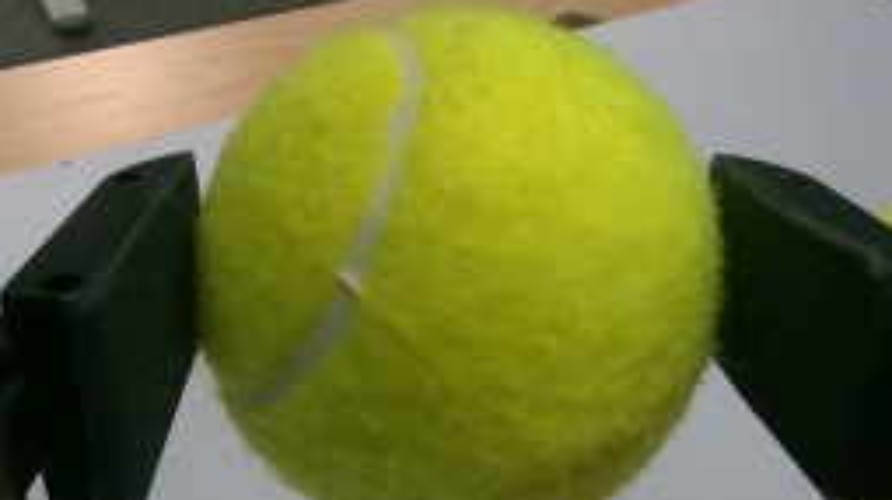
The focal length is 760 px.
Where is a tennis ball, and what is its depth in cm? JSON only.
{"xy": [459, 239], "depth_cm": 8.0}
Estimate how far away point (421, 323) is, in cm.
8.0
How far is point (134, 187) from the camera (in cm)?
9.7
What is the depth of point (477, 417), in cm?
8.2
